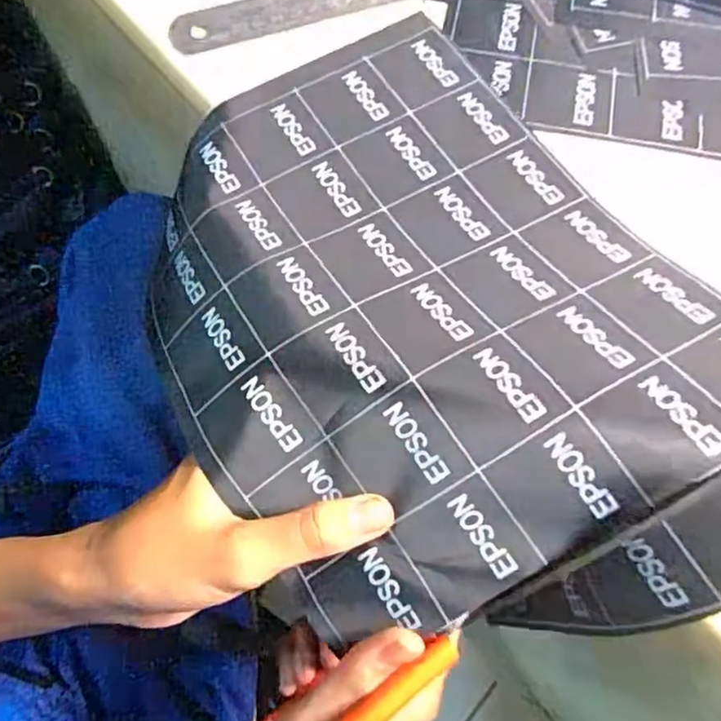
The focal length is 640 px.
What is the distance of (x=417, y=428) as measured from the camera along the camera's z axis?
9.41 inches

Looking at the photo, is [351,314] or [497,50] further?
[497,50]

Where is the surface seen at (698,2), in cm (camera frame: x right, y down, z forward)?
(16.7, -17.9, 34.6)

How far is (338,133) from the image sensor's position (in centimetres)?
30.6

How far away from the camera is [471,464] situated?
0.235 metres

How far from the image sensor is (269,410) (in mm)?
248

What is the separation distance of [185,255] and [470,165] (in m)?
0.137

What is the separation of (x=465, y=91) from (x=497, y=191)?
0.058 meters

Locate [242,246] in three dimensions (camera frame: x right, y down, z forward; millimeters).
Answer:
(-53, -49, 278)

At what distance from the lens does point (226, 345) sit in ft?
0.848

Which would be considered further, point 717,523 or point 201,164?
point 201,164

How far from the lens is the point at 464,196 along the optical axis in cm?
29.5

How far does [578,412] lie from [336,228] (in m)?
0.126

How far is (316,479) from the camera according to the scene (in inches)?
9.82

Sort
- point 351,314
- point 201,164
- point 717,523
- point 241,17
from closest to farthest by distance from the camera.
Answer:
point 717,523 < point 351,314 < point 201,164 < point 241,17

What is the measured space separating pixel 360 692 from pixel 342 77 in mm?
271

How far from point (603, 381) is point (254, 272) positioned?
5.55 inches

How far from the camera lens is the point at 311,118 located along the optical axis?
0.308 metres

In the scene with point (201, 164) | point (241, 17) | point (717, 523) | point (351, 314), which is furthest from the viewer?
point (241, 17)

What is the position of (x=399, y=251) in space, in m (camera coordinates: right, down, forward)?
(0.015, -0.046, 0.278)

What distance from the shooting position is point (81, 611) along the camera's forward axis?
24.4cm

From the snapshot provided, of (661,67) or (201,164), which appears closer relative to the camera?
(201,164)

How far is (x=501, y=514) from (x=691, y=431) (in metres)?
0.068
